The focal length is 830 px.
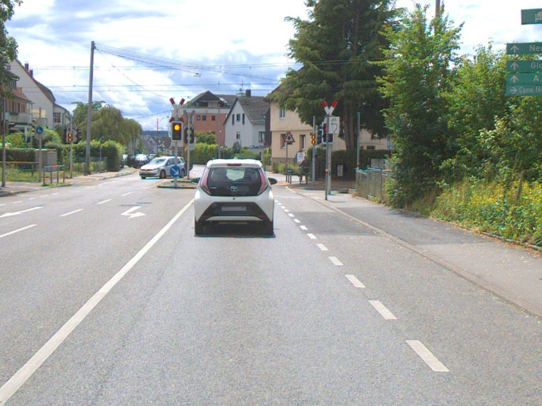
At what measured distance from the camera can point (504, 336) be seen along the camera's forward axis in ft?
24.4

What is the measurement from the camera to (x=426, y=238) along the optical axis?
1588cm

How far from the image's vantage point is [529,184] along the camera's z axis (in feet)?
54.5

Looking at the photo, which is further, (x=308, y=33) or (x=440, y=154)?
(x=308, y=33)

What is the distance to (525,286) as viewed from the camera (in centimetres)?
1016

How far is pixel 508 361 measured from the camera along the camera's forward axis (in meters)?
6.51

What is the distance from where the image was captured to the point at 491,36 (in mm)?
20081

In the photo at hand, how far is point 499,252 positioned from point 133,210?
42.1 ft

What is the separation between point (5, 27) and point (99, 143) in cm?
4059

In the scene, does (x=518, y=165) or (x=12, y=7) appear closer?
(x=518, y=165)

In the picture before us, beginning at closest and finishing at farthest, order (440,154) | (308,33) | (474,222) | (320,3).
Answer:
(474,222) < (440,154) < (320,3) < (308,33)

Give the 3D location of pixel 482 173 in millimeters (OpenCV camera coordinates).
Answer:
(4876, -651, 19378)

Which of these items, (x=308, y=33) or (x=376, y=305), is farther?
(x=308, y=33)

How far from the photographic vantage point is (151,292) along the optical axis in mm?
9535

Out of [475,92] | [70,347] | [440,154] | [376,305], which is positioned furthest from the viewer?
[440,154]

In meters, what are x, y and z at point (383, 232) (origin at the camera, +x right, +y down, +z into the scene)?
(2.35, 0.58, 17.51)

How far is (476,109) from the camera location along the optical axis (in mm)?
20723

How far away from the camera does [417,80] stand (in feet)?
78.7

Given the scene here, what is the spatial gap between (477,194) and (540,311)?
10109mm

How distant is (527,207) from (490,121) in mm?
5066

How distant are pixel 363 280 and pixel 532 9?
173 inches

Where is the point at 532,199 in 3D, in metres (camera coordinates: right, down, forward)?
(4.89, -0.07, 15.68)

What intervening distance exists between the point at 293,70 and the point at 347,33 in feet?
19.9
